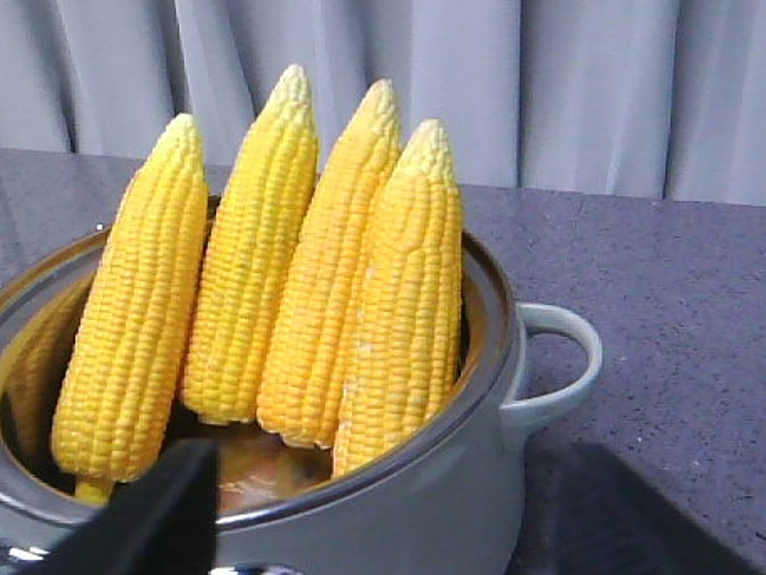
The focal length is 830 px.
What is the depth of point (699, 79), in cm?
66.2
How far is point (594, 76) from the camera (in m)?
0.69
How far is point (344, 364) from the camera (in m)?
0.38
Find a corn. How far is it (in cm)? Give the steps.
Location: (113, 413)
Opposite edges: (89, 295), (189, 322)
Apparent span = sqrt((189 - 89)**2 + (322 - 295)**2) = 104 px
True span ~ 4.7 cm
Depth = focal length * true span / apparent span = 830 * 4.7 / 104 = 37.5 cm
